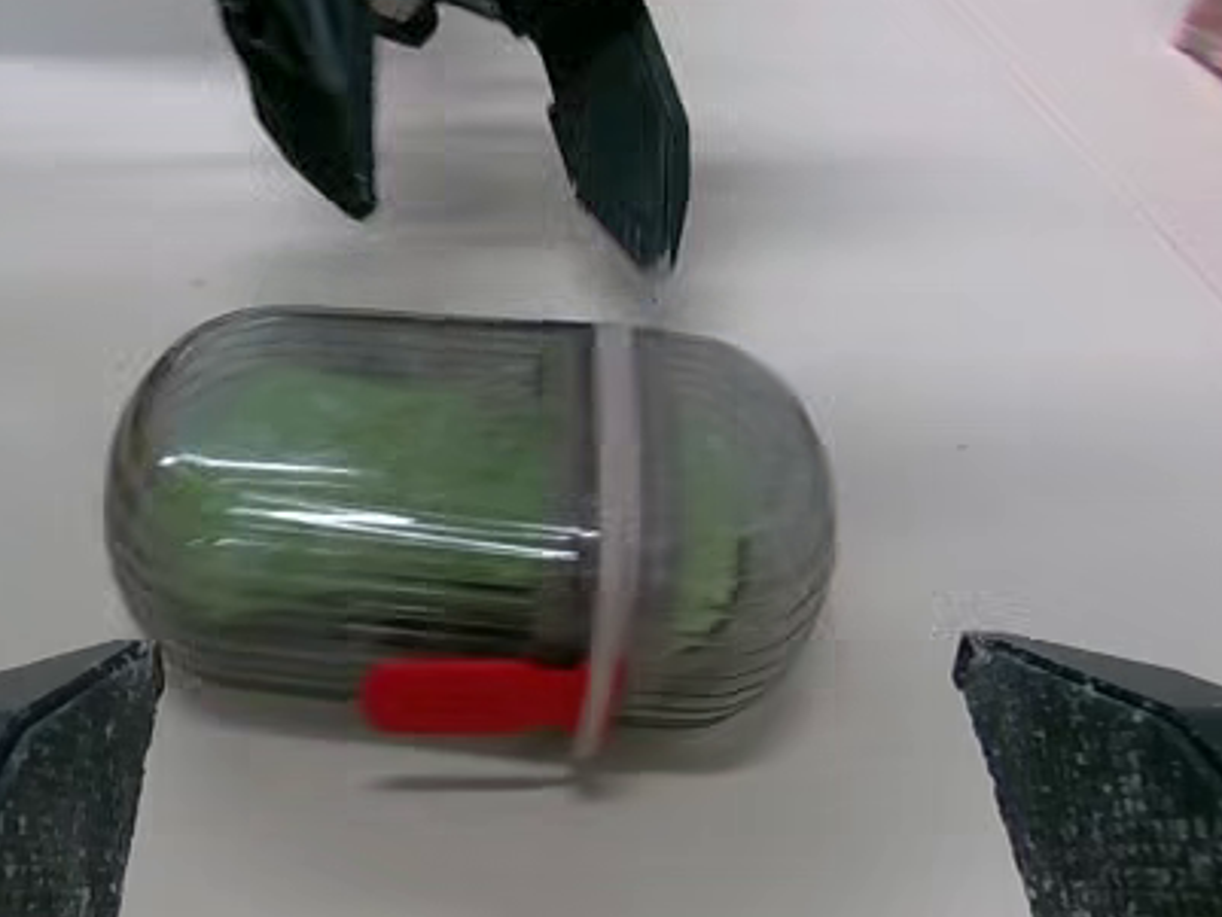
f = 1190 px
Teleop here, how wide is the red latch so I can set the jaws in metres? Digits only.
0.011
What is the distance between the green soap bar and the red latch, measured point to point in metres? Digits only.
0.028
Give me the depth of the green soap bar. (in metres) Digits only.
0.158
